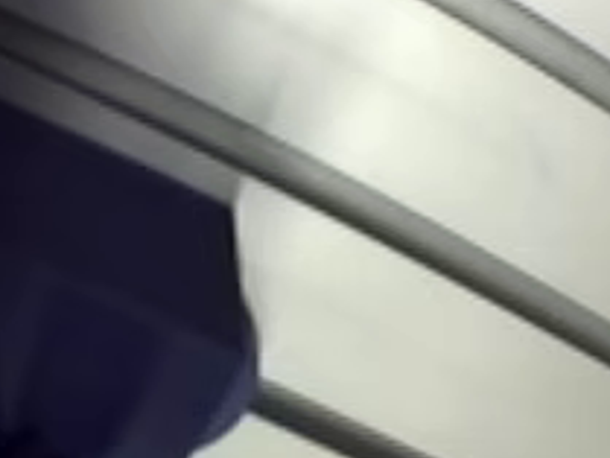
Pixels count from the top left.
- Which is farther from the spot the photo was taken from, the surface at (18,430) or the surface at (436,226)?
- the surface at (436,226)
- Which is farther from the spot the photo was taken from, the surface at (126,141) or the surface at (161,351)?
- the surface at (126,141)
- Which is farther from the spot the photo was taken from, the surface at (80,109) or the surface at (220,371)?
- the surface at (80,109)
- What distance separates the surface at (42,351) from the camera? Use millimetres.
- 163 millimeters
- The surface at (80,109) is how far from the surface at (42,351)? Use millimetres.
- 75 millimeters
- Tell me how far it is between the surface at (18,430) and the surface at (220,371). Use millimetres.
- 32 millimeters
